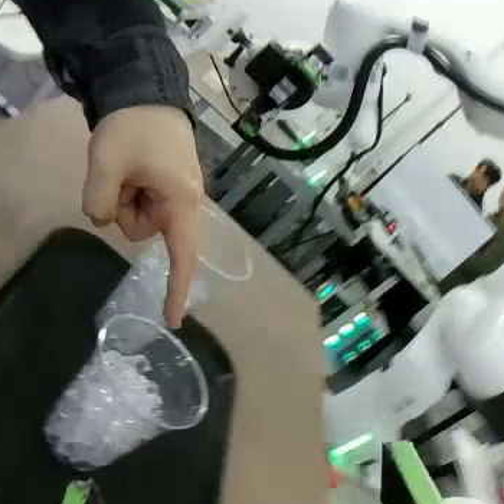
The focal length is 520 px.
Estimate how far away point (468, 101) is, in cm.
66.2
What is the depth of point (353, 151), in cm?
225.1
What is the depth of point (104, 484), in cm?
39.3
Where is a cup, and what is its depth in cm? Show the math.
Location: (133, 357)
Edges: (94, 468), (173, 336)
Size in the image = √((173 - 94)² + (468 - 336)²) = 154 px
True size ≈ 11.8 cm
Distance from the camera = focal length × true size / size in the image = 520 × 11.8 / 154 = 39.8 cm
